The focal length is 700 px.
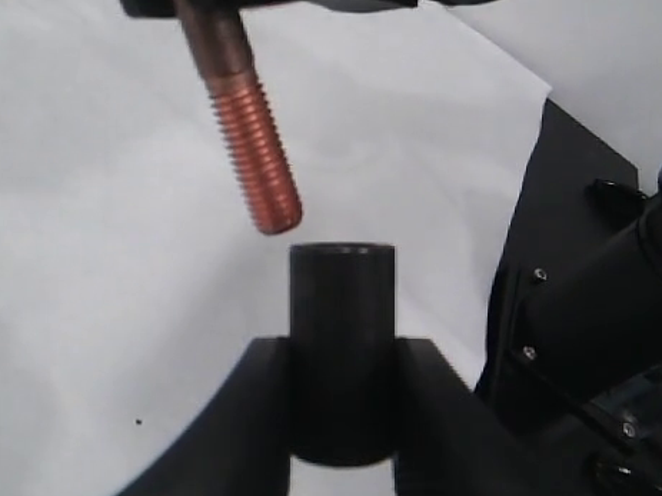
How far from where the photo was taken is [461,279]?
15.99 inches

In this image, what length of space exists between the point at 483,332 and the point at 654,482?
0.361ft

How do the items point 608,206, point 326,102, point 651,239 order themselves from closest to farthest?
point 651,239, point 326,102, point 608,206

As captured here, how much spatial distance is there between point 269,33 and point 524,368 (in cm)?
25.8

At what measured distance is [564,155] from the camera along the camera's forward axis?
0.575 m

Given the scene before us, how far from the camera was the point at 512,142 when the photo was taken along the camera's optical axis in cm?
54.2

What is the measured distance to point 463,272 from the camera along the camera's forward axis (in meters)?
0.412

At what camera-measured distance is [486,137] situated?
52.4cm

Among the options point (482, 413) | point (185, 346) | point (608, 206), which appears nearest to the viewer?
point (482, 413)

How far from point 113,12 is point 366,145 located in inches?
6.50

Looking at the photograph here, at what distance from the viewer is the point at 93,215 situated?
30.1 cm

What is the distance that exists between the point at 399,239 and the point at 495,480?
32.4 centimetres

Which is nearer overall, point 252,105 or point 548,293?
point 252,105

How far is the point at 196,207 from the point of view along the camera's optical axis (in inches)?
13.10

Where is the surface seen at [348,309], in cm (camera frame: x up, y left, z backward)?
(-0.9, -0.3, -10.9)

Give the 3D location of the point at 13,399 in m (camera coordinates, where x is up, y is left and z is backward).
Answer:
(-0.050, 0.106, -0.243)

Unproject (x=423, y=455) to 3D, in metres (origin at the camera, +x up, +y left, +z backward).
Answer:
(-0.026, -0.012, -0.090)

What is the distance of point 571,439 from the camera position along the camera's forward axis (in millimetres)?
369

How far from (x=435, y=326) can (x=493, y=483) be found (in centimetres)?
29.7

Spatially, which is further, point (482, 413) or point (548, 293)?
point (548, 293)

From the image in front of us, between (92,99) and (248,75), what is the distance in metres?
0.268

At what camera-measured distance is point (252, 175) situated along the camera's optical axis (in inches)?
3.92

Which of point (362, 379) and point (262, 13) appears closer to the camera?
point (362, 379)
